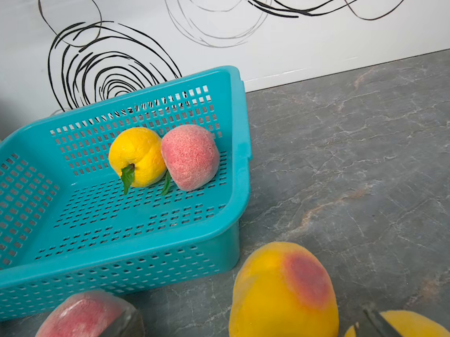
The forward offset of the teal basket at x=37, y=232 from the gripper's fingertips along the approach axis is 20.8cm.
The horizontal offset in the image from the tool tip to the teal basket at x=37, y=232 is 29.3cm left.
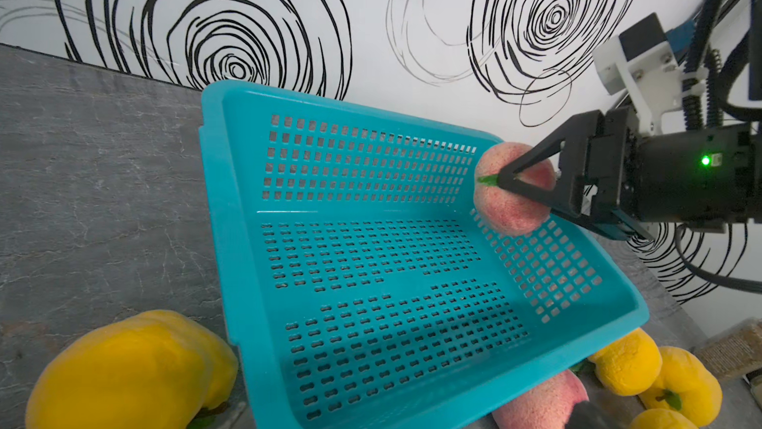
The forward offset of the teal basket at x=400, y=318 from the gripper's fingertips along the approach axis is 17.7cm.
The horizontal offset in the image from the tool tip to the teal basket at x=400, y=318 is 0.8cm left.
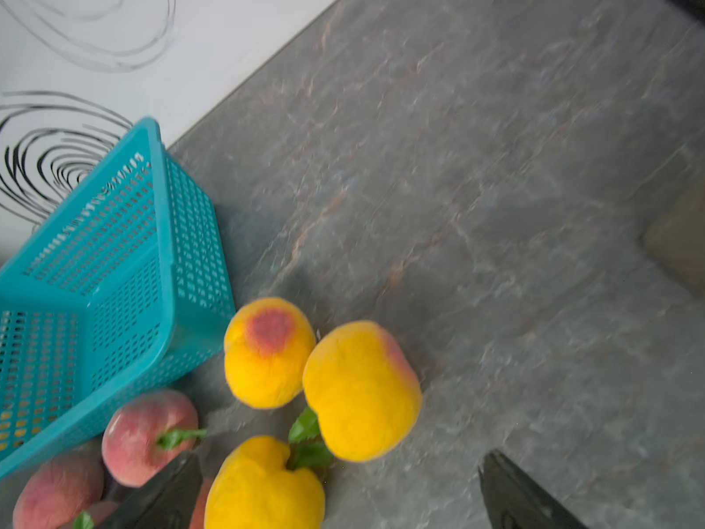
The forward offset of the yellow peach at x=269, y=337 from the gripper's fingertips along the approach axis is 10.6cm.
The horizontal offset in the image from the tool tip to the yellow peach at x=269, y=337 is 5.3cm left.
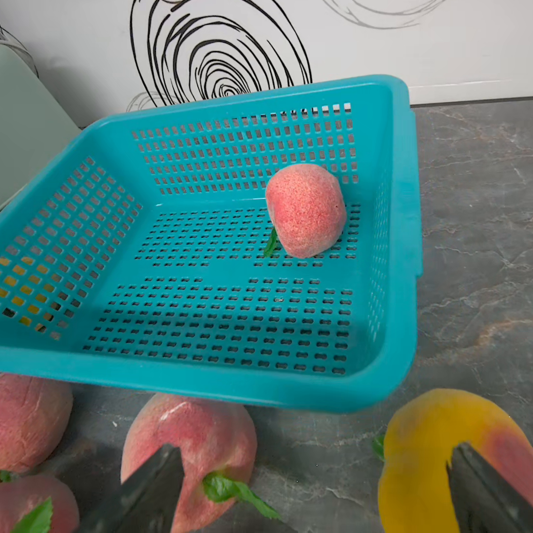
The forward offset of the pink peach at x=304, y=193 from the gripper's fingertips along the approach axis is 19.4cm.
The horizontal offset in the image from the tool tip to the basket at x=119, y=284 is 21.3cm left.
